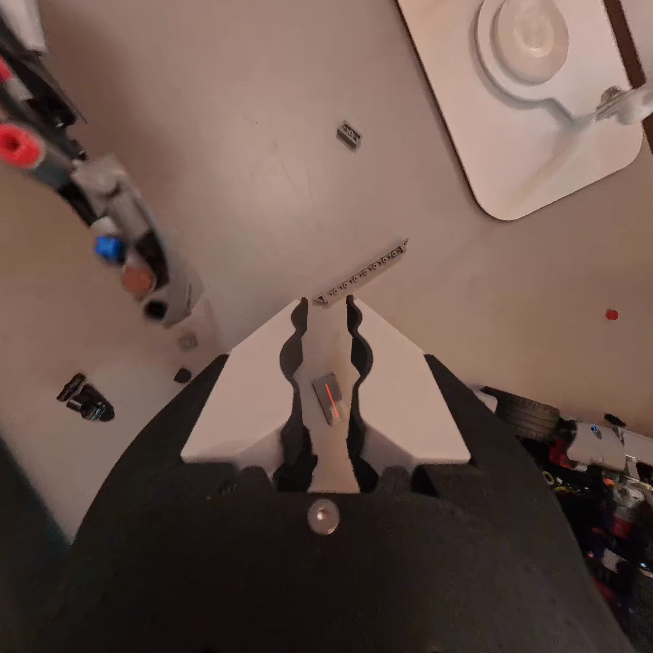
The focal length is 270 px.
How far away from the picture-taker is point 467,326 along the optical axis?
0.669 ft

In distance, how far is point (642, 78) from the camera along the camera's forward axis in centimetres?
23.0

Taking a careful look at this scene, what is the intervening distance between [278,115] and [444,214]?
130mm

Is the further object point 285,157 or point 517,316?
point 517,316

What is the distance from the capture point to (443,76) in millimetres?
193

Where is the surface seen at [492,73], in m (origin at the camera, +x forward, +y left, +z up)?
(0.195, -0.118, 0.180)

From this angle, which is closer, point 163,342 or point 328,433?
point 163,342

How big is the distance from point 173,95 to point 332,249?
0.130m

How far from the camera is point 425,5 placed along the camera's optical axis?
0.622ft

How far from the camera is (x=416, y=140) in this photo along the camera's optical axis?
7.63 inches

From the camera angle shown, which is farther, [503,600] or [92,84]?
[92,84]

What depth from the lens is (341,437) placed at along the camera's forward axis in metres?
0.187

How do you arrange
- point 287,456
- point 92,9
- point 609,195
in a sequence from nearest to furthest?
point 287,456
point 92,9
point 609,195

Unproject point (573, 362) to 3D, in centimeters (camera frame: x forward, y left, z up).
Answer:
(22.2, -20.0, -2.9)

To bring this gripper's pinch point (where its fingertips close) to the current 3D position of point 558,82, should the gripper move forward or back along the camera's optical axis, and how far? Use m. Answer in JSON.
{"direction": "forward", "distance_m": 0.053}

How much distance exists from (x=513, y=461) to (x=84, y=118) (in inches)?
9.85

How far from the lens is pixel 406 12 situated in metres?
0.187

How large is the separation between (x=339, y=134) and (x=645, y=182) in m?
0.267

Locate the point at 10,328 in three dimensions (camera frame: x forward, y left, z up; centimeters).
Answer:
(15.0, 17.3, -0.1)

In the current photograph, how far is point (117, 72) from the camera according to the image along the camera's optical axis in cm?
15.8

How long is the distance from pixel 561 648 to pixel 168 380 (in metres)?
0.182

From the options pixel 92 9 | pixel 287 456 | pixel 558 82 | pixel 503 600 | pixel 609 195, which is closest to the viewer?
pixel 503 600

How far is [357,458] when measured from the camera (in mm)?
188

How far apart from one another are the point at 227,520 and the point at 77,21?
26.1 cm

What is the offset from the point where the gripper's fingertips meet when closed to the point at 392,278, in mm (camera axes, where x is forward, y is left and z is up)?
(40, -46, 19)

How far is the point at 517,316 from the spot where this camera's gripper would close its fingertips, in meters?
0.159

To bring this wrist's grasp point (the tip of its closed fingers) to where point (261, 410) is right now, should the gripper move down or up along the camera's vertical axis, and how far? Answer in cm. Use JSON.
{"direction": "down", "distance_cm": 3.7}
